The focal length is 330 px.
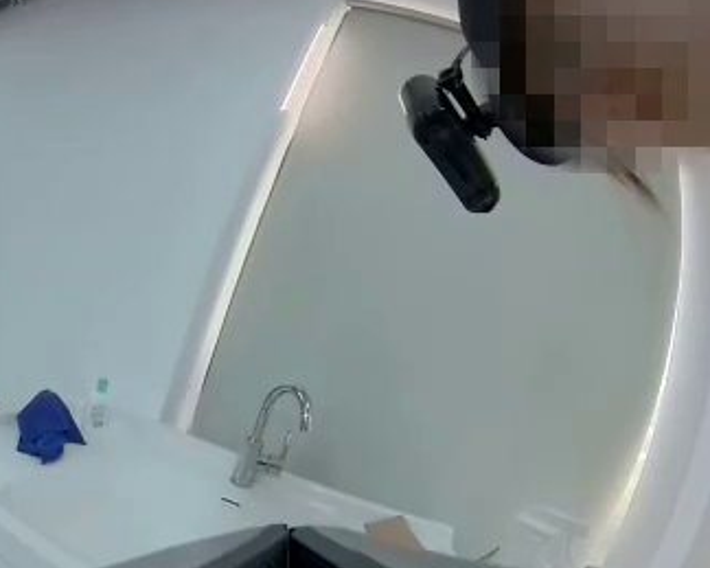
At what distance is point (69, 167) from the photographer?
0.844m

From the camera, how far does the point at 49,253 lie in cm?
76.7

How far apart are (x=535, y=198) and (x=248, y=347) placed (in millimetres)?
1023

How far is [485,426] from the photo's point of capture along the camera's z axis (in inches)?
35.41

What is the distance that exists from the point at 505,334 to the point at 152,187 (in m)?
1.089

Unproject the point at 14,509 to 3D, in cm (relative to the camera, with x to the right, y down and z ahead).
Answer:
(-43.8, 27.1, 21.9)

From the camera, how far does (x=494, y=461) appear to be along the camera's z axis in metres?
0.878

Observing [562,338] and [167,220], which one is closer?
[167,220]

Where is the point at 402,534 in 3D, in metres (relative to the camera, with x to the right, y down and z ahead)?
(0.123, 0.511, 0.576)

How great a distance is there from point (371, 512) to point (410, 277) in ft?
2.083

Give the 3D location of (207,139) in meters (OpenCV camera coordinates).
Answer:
(-0.395, -0.427, 0.880)

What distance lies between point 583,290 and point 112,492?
1.362 meters

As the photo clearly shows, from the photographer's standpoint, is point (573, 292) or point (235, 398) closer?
point (235, 398)

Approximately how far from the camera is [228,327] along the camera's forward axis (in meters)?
0.904

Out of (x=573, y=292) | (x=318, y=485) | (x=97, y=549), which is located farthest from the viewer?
(x=573, y=292)

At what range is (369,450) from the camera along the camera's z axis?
2.783 feet

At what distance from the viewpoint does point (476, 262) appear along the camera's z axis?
1011 mm

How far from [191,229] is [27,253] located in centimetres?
60.1

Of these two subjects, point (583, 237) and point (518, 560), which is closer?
point (518, 560)

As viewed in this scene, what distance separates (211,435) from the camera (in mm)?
814

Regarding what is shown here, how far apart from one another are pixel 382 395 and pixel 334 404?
0.137 metres

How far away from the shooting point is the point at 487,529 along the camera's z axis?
0.824m

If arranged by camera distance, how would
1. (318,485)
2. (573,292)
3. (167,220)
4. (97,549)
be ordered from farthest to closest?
(573,292)
(167,220)
(318,485)
(97,549)
